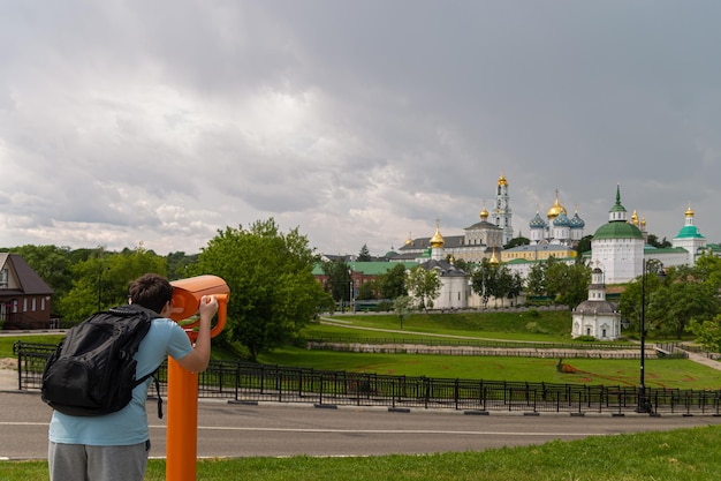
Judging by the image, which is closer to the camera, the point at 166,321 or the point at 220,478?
the point at 166,321

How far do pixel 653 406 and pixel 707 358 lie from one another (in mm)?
35612

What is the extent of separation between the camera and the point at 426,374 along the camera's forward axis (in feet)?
144

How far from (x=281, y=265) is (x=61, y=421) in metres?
49.9

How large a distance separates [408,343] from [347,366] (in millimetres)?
16852

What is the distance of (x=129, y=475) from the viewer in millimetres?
4266

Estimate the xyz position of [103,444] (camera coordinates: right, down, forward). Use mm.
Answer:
(-1691, 1339, 4152)

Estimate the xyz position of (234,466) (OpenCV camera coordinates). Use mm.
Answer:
(-2101, 3760, 10531)

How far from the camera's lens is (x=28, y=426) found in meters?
14.1

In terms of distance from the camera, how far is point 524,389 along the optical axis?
92.6 ft

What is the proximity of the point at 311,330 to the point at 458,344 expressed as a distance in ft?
53.3

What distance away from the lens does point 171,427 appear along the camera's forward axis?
5.75m

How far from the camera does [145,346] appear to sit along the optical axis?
4293 mm

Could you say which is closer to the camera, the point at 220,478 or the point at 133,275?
the point at 220,478

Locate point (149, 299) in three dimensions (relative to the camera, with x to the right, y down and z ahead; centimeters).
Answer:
(-154, 43, 462)

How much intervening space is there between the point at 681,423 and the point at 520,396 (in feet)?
32.9

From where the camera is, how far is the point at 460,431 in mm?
18266

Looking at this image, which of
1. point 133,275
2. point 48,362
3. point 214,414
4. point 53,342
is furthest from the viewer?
point 133,275

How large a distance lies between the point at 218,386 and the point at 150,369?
64.3 ft

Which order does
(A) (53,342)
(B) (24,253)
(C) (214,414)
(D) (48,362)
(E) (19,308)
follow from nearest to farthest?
(D) (48,362) → (C) (214,414) → (A) (53,342) → (E) (19,308) → (B) (24,253)

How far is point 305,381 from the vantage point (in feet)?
83.3

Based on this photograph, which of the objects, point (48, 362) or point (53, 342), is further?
point (53, 342)

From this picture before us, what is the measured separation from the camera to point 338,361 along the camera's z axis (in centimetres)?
4862
